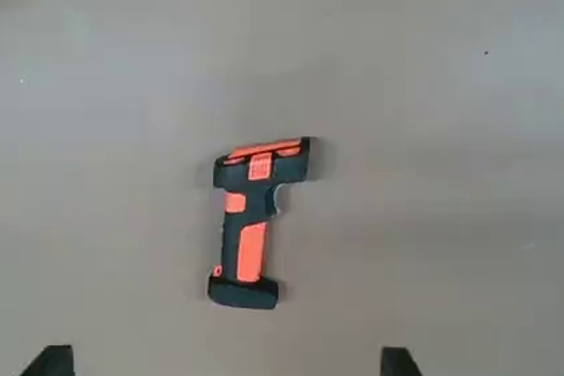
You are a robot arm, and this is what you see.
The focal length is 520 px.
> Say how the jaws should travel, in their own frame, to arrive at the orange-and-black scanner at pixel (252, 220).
left by 0.4 cm / down by 3.5 cm / forward by 39.3 cm
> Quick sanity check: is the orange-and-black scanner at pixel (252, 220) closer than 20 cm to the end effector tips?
nope
